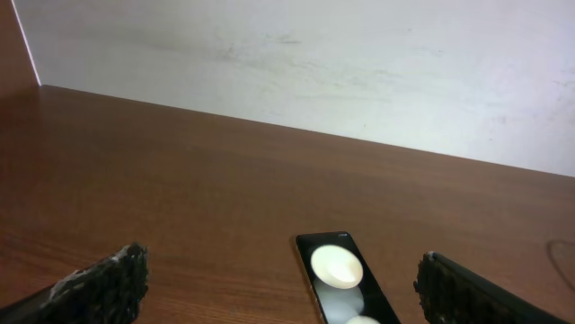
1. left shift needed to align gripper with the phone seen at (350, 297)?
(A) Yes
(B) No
(B)
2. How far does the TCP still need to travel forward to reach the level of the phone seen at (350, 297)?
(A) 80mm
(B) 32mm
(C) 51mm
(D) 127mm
(D)
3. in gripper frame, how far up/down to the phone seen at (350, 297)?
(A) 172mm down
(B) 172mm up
(A)
